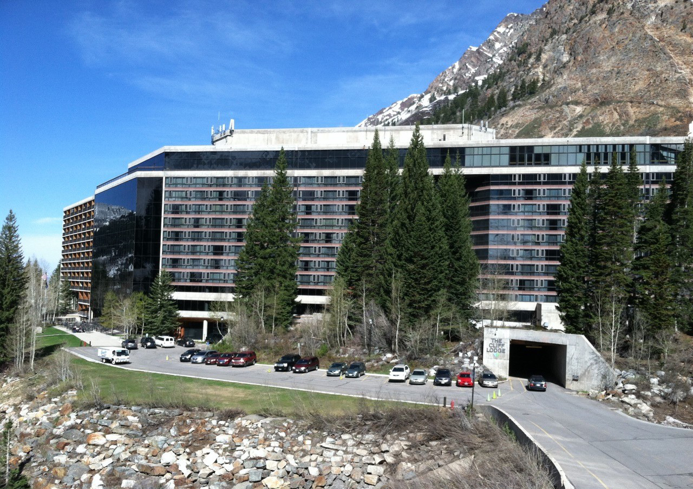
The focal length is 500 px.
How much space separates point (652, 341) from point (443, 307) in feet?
74.9

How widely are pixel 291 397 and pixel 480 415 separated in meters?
15.7

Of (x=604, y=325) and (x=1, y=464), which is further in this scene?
(x=604, y=325)

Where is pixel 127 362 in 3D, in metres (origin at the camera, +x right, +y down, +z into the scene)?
(-26.02, 14.02, 59.88)

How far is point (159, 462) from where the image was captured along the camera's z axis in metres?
33.9

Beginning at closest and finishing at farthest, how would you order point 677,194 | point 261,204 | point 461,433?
point 461,433 < point 677,194 < point 261,204

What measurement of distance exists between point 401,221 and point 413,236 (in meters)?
3.79

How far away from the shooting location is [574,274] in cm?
6250

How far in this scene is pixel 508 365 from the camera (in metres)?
55.2

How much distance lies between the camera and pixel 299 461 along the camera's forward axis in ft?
108

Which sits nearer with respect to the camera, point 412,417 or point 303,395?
point 412,417

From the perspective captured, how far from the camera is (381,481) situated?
30781 millimetres

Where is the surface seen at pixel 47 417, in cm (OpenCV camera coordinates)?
(-2454, 1417, 4134)

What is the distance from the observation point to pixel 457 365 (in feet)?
180

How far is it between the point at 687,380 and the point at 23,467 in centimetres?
5375

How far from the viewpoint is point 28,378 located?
56.0m

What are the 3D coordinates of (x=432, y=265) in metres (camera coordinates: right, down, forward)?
(10.92, 2.62, 64.12)

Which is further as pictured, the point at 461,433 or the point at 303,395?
the point at 303,395

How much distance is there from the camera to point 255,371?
185 feet

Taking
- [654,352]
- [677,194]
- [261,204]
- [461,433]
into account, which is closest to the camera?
[461,433]

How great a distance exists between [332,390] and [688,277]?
4708cm

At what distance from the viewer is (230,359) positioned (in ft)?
197

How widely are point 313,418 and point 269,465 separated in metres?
5.16
